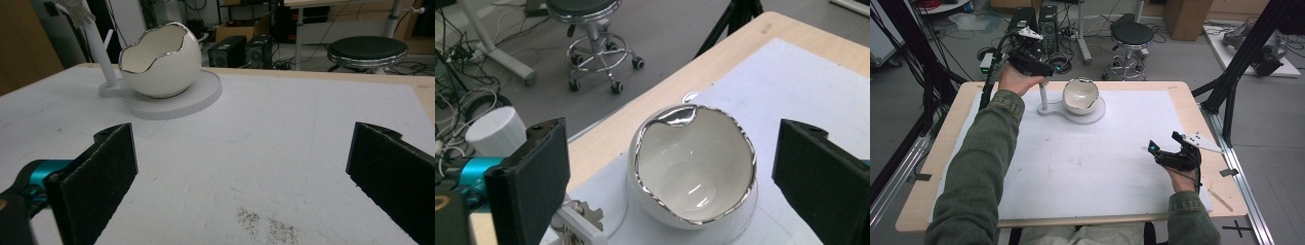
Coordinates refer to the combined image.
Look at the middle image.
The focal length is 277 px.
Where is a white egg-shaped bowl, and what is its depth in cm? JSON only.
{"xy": [693, 164], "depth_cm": 35.1}
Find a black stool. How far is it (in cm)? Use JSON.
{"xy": [586, 0], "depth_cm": 109.4}
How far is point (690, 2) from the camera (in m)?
1.937
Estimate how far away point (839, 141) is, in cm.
38.8
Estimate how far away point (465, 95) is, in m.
1.420
